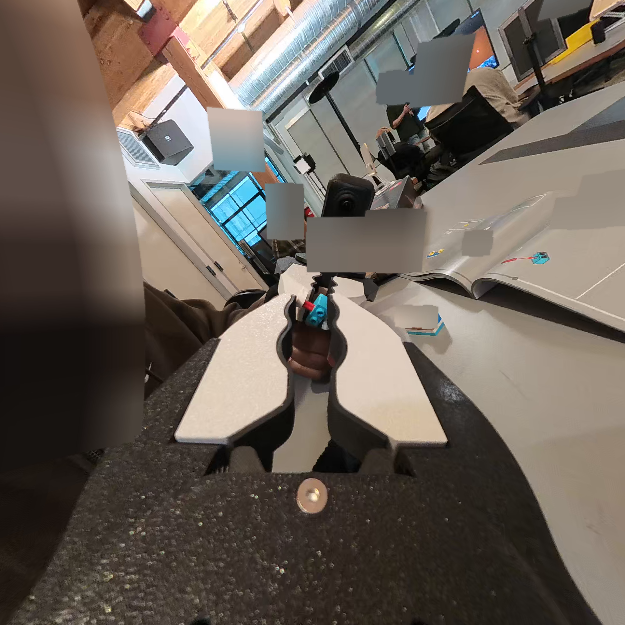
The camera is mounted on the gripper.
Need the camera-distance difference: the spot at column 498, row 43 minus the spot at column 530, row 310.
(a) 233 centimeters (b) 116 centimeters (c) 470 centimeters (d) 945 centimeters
(c) 470 centimeters

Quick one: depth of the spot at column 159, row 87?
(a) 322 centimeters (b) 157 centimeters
(a) 322 centimeters

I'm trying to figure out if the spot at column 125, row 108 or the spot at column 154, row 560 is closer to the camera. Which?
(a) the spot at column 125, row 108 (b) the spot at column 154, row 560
(b) the spot at column 154, row 560

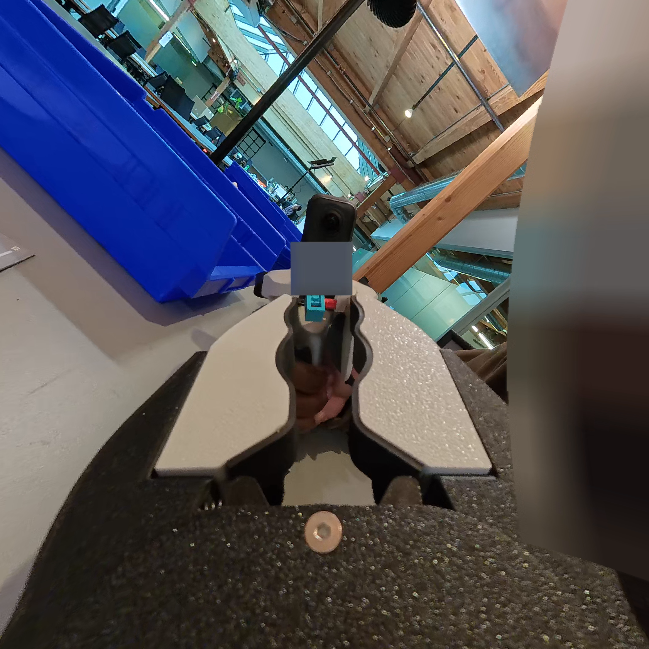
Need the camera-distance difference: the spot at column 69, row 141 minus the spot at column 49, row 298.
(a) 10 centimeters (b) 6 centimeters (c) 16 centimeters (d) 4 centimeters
(b) 6 centimeters

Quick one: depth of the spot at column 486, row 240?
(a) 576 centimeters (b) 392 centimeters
(b) 392 centimeters

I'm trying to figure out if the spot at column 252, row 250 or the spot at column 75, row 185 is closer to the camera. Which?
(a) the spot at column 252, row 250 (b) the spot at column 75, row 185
(b) the spot at column 75, row 185

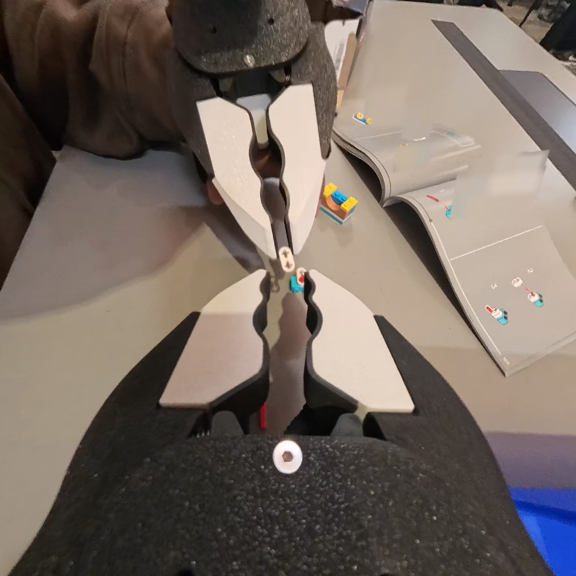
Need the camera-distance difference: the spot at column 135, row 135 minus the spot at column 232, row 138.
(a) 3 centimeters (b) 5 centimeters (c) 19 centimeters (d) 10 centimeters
(d) 10 centimeters

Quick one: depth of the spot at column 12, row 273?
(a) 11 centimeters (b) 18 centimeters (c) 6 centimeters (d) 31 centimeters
(b) 18 centimeters

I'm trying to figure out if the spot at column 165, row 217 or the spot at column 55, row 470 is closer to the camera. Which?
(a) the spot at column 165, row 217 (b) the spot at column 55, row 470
(b) the spot at column 55, row 470

